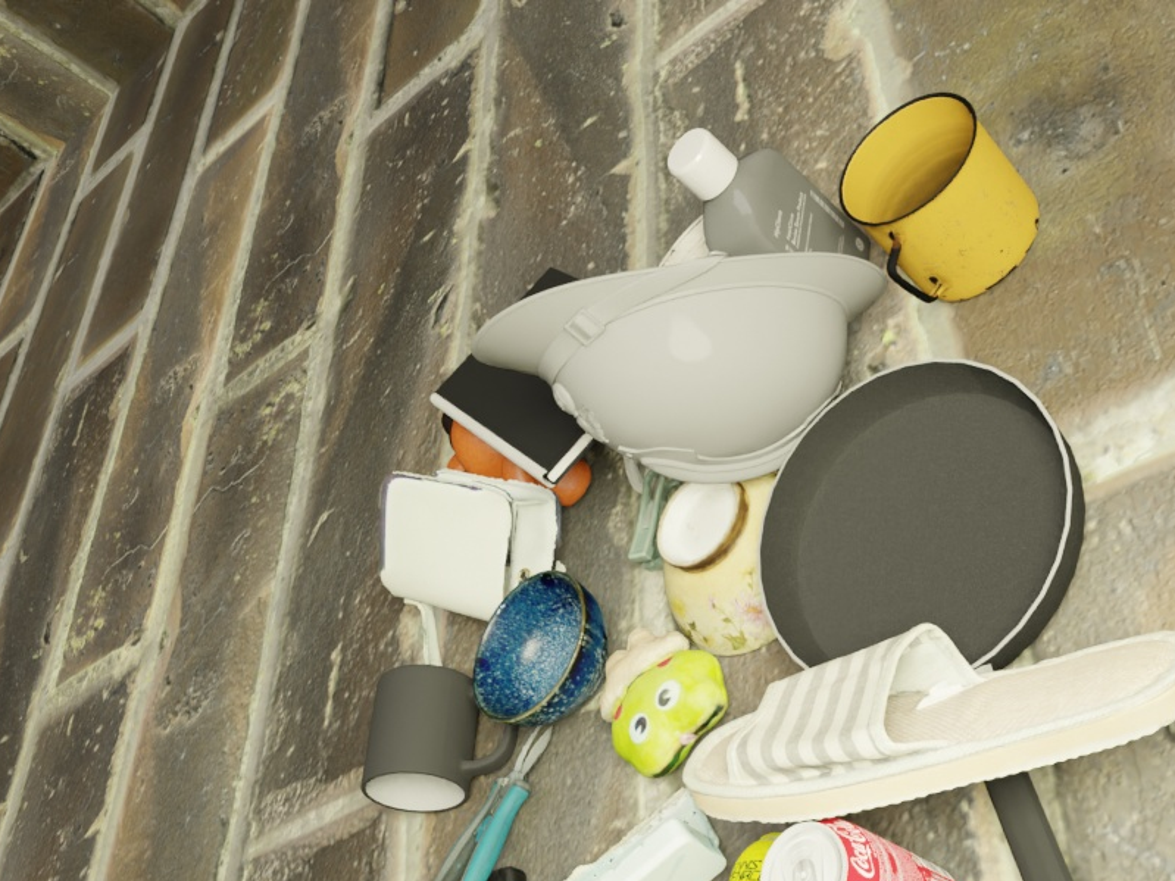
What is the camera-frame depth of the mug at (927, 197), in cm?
87.5
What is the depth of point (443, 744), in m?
0.970
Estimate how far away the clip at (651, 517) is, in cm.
98.6
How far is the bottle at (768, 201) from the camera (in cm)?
92.4
